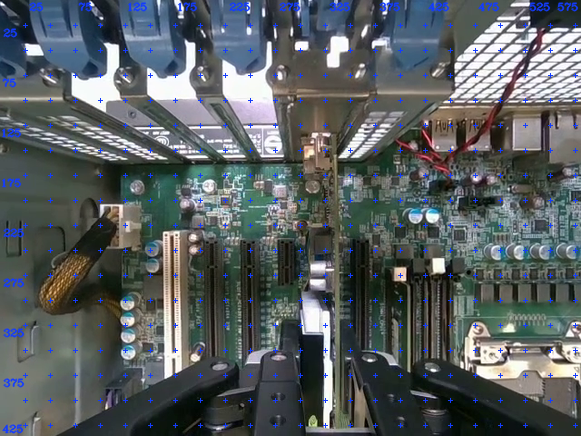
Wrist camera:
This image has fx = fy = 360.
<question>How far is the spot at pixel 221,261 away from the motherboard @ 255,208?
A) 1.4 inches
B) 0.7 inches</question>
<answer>A) 1.4 inches</answer>
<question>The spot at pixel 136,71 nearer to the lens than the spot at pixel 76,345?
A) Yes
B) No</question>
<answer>A) Yes</answer>
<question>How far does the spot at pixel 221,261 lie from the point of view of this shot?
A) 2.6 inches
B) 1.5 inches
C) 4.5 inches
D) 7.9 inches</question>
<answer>D) 7.9 inches</answer>
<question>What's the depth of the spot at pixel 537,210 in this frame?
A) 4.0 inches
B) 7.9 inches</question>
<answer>B) 7.9 inches</answer>
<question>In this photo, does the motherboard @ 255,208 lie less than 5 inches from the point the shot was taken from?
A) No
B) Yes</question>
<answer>A) No</answer>
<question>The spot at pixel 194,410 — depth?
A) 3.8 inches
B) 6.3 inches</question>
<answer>A) 3.8 inches</answer>
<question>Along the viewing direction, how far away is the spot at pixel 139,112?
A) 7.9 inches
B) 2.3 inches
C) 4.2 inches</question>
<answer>C) 4.2 inches</answer>
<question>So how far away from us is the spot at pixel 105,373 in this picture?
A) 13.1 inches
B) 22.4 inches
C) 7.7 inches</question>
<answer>C) 7.7 inches</answer>
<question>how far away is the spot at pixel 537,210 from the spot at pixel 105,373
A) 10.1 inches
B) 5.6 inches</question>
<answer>A) 10.1 inches</answer>
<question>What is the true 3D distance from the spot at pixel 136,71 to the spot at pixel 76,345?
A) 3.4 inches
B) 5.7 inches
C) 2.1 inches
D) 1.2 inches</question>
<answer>B) 5.7 inches</answer>
